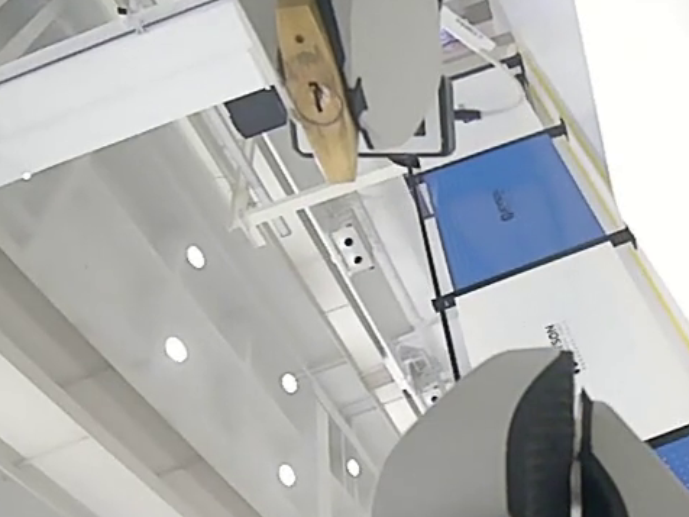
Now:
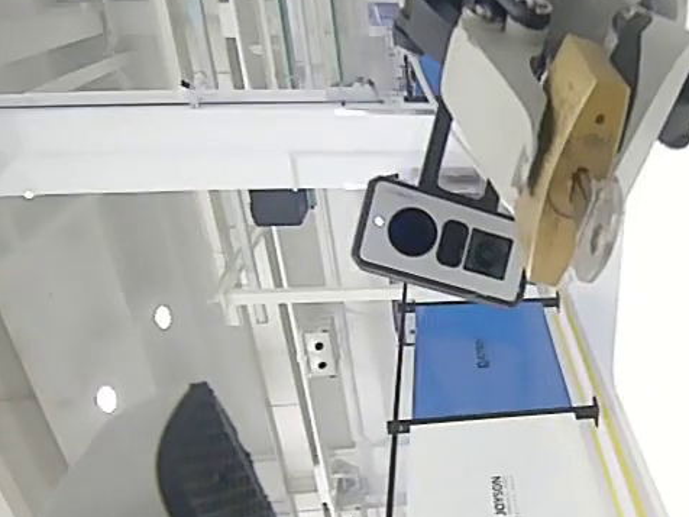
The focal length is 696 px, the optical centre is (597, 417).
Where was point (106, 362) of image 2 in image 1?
[162, 315]
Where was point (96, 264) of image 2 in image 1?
[113, 224]
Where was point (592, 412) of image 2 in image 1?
[627, 235]
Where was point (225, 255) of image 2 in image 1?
[227, 178]
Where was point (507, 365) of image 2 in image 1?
[533, 209]
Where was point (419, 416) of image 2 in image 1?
[460, 285]
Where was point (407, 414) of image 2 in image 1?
[448, 287]
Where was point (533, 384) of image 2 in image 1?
[563, 221]
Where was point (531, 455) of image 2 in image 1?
[579, 294]
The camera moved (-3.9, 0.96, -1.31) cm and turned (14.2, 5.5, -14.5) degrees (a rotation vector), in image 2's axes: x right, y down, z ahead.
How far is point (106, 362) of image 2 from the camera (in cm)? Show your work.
Match in image 1: (162, 315)
Lens distortion: too large to triangulate
Depth by eye: about 502.4 cm
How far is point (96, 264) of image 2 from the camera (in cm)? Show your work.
Match in image 1: (113, 224)
Lens distortion: too large to triangulate
Depth by eye: about 472.7 cm
